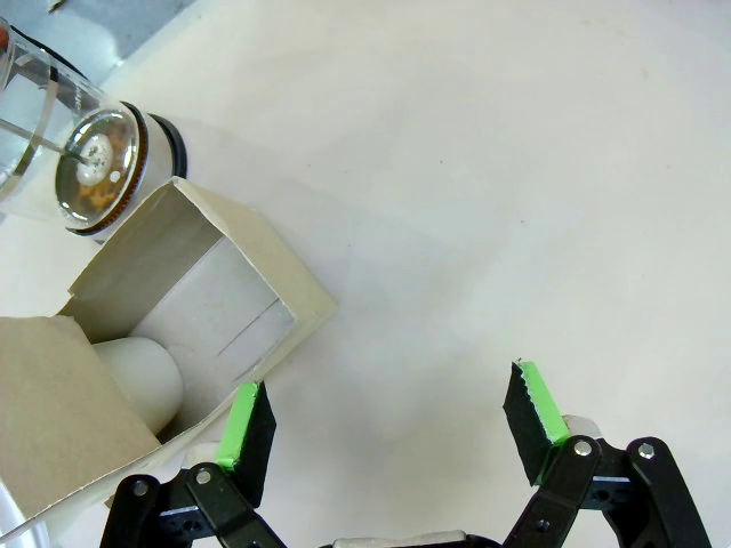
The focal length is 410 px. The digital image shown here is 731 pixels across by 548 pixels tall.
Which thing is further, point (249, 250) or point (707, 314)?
point (707, 314)

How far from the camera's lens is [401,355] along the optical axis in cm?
23.8

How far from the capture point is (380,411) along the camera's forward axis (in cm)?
23.8

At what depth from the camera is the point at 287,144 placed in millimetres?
256

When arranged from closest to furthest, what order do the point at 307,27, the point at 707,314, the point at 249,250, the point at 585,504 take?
the point at 585,504 < the point at 249,250 < the point at 707,314 < the point at 307,27

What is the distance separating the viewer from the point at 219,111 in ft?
0.867

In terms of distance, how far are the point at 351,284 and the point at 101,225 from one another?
15.7cm

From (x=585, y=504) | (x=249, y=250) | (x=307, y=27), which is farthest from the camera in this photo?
(x=307, y=27)

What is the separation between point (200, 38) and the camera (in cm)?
27.2

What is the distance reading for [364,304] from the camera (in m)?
0.243

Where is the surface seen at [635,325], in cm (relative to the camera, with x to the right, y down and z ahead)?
(16.8, 2.9, 21.9)

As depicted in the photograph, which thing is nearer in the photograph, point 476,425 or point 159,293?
point 476,425

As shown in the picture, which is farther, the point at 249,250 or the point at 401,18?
the point at 401,18

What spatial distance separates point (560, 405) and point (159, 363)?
0.252 meters

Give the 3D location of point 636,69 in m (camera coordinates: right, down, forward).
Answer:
(0.196, -0.152, 0.226)

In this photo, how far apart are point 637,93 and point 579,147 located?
7.3 centimetres

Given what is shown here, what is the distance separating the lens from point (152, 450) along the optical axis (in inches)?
6.42

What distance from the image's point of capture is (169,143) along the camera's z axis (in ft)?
0.823

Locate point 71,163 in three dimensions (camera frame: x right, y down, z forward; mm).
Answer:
(-158, -63, 178)

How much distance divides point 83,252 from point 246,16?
0.737 ft

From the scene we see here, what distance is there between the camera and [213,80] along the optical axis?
0.267 meters

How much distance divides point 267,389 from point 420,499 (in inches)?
4.64

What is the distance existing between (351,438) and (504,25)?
294 mm
